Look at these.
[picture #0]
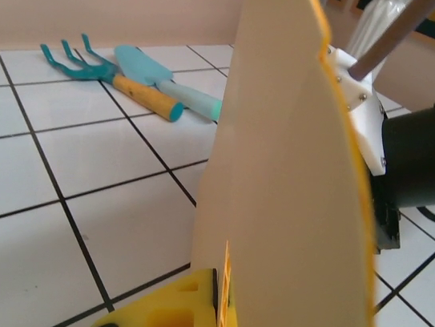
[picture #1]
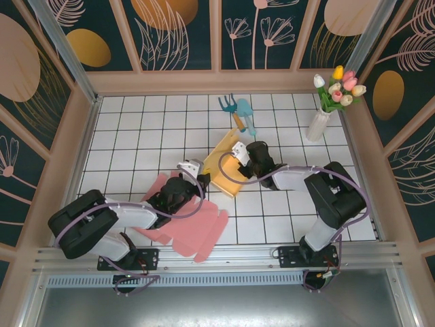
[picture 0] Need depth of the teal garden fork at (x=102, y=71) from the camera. From the lens, the teal garden fork at (x=102, y=71) is about 42.5 cm away.
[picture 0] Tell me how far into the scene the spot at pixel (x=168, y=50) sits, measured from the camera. The distance between the lens and the spot at pixel (x=168, y=50) is 54.8 cm.
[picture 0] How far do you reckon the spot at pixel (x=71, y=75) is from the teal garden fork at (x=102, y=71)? The spot at pixel (x=71, y=75) and the teal garden fork at (x=102, y=71) sit about 3.9 cm from each other.
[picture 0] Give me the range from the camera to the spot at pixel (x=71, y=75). Along the camera's viewing axis, the spot at pixel (x=71, y=75) is 40.4 cm out.
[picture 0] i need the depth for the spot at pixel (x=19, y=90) From the lens, the spot at pixel (x=19, y=90) is about 36.4 cm away.
